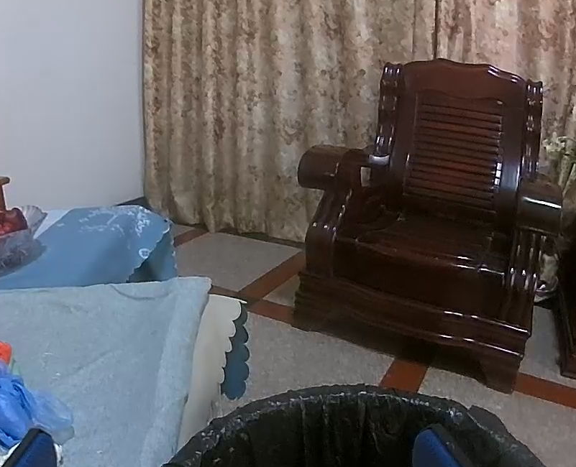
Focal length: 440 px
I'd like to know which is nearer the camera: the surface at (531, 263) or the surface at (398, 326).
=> Of the two, the surface at (531, 263) and the surface at (398, 326), the one nearest the camera is the surface at (531, 263).
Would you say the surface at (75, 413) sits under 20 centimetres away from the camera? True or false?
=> false
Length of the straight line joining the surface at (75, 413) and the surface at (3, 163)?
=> The real-world distance between the surface at (75, 413) and the surface at (3, 163) is approximately 194.4 centimetres.
